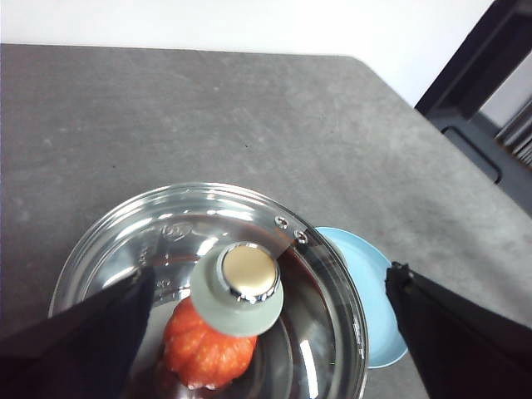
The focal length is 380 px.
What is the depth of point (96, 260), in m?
0.291
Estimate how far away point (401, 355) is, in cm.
46.5
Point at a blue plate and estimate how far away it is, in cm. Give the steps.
Position in the image: (368, 265)
Opposite edges: (348, 232), (396, 360)
Apparent size = sqrt((396 - 348)^2 + (360 - 232)^2) = 137 px
Actual size: about 18.3 cm
Distance from the camera = focal length * actual size / apparent size = 380 * 18.3 / 137 = 50.8 cm
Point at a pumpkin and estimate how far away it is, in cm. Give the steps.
Position in the image: (208, 357)
Opposite edges: (165, 329), (242, 373)
Apparent size = sqrt((242 - 165)^2 + (373 - 329)^2) = 89 px
Actual size: about 7.1 cm
Distance from the camera = focal length * actual size / apparent size = 380 * 7.1 / 89 = 30.3 cm
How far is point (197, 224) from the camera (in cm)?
35.9
